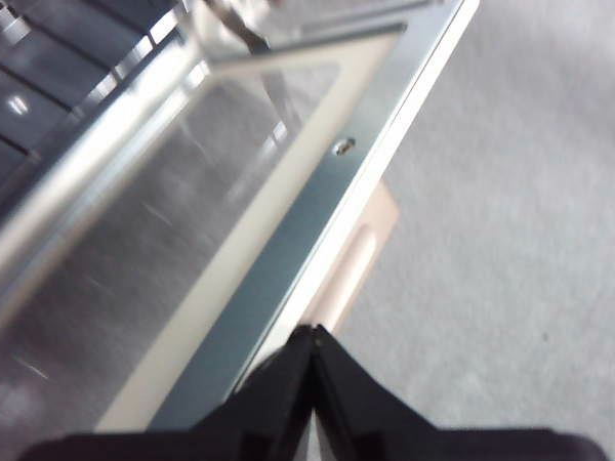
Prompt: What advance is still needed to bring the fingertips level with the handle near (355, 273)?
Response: 3.4 cm

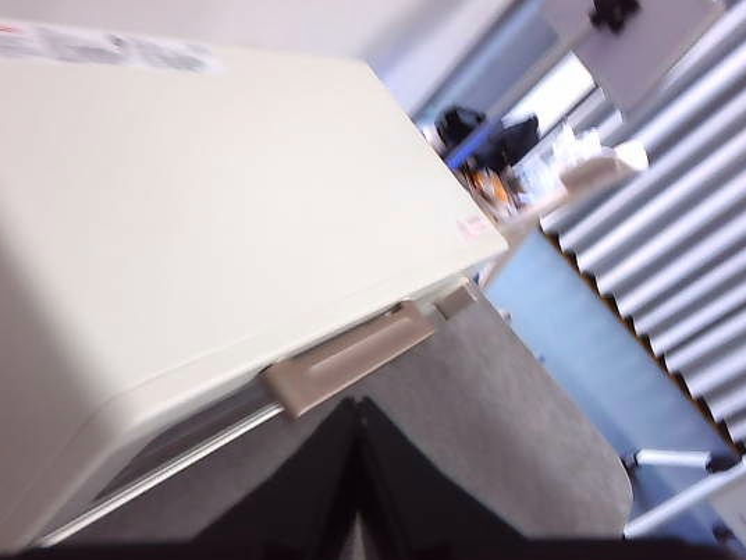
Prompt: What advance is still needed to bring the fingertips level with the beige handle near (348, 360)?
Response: 18.8 cm

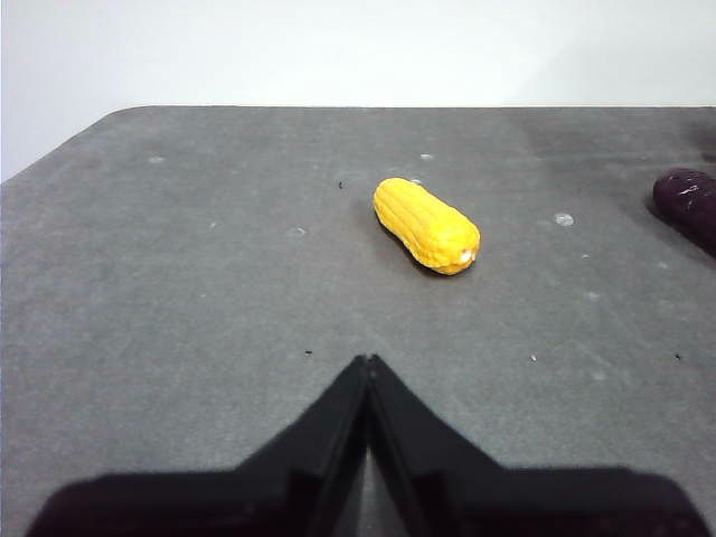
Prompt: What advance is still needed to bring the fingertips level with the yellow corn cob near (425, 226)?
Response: 25.0 cm

